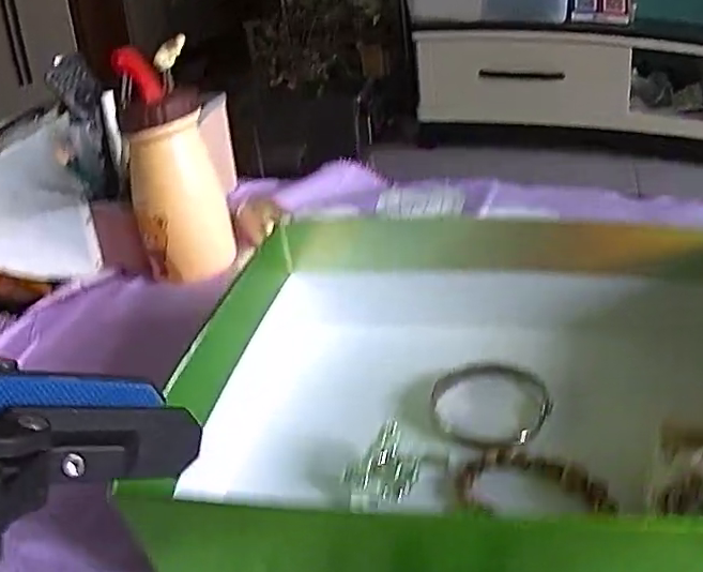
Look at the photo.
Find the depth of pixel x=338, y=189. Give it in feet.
2.0 feet

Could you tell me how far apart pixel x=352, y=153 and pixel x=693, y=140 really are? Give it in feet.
3.2 feet

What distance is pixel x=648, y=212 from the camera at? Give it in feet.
1.7 feet

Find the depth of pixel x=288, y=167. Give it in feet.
6.3 feet

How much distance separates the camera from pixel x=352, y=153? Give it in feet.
6.0 feet

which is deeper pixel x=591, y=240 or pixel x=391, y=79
pixel x=391, y=79

